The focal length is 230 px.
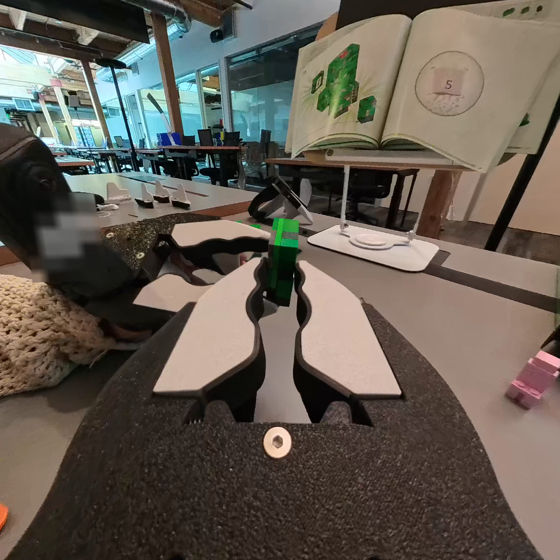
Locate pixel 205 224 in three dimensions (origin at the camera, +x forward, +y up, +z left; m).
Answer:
(0.188, 0.045, 0.059)

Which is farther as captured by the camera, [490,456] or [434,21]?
[434,21]

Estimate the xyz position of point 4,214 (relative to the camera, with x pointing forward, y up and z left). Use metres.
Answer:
(0.118, 0.033, 0.138)

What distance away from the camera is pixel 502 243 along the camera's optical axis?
7.891 ft

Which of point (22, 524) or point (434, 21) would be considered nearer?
point (22, 524)

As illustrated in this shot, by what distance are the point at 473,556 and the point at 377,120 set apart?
17.68 inches

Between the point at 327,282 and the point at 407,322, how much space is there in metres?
0.21

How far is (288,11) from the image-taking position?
143.53 inches

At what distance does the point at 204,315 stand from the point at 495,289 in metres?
0.42

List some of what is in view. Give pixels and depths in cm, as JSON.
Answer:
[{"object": "grey table", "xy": [424, 318], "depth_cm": 27.7}, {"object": "open instruction book", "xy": [394, 85], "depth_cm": 36.4}, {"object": "knitted sleeve", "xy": [36, 327], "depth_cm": 17.7}]

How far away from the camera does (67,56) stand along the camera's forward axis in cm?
479.2

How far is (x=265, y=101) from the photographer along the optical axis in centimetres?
461.5

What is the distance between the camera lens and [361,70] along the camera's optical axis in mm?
354

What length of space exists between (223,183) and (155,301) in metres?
3.46

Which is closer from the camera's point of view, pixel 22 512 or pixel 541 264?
pixel 22 512

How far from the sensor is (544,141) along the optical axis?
3.065 feet

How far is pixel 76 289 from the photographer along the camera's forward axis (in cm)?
15.6

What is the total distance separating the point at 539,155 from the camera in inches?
40.06
